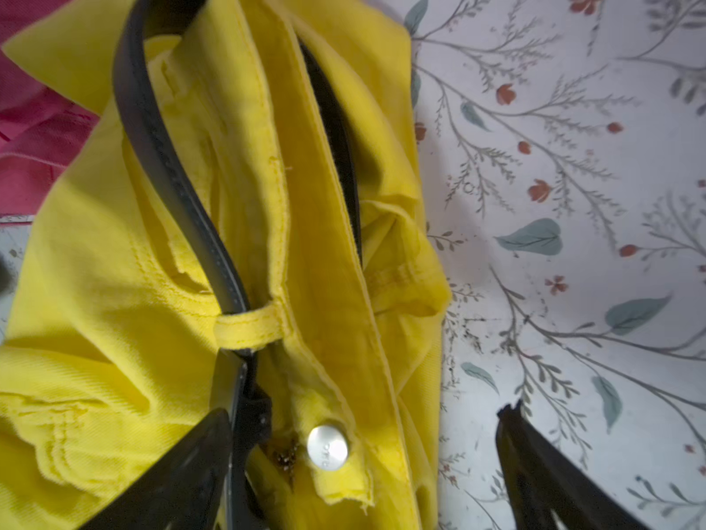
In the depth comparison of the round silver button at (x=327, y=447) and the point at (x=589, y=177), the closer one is the round silver button at (x=327, y=447).
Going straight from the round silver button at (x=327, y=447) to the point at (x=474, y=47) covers 21.2 cm.
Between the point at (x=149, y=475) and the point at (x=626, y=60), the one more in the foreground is the point at (x=149, y=475).
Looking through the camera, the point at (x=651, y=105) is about 14.8 cm away.
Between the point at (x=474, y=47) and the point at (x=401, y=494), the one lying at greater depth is the point at (x=474, y=47).
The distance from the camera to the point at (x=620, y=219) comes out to 15.2 cm.
